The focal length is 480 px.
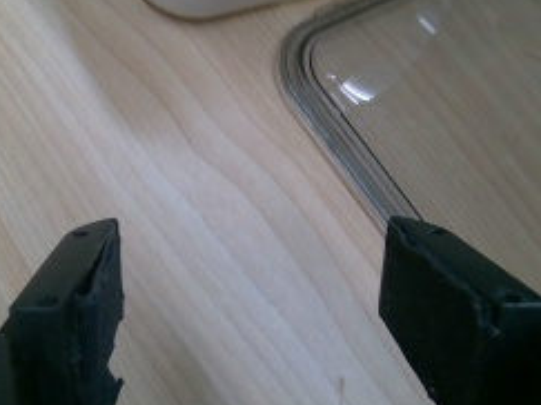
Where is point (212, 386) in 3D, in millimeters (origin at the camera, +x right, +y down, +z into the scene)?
(-18, 57, 147)

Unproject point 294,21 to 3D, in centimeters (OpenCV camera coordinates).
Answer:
(1.0, -8.0, 21.8)

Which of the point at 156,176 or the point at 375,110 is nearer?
the point at 156,176

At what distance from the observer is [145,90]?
0.178 m

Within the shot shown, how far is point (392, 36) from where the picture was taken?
0.773 feet

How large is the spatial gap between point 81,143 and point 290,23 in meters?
0.109

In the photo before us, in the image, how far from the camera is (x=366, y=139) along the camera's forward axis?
206 millimetres

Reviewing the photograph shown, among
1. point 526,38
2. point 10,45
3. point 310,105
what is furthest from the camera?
point 526,38

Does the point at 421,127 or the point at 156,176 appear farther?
the point at 421,127

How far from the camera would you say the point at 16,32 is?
167mm

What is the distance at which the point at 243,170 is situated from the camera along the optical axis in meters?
0.180

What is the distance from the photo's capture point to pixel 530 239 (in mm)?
219

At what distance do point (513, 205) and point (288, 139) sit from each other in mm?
105

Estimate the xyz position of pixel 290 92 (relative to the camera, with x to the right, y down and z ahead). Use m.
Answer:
(0.007, -0.045, 0.201)

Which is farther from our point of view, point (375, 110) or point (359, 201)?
point (375, 110)

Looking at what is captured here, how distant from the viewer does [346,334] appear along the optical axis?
0.560ft

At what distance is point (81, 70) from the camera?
0.561ft

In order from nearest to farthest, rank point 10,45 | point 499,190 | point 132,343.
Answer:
point 132,343 → point 10,45 → point 499,190

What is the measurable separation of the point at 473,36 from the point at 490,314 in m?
0.221

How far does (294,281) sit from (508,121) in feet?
0.463

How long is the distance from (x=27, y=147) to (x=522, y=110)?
224 millimetres

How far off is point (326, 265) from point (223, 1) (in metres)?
0.109

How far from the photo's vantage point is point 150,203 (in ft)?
0.531
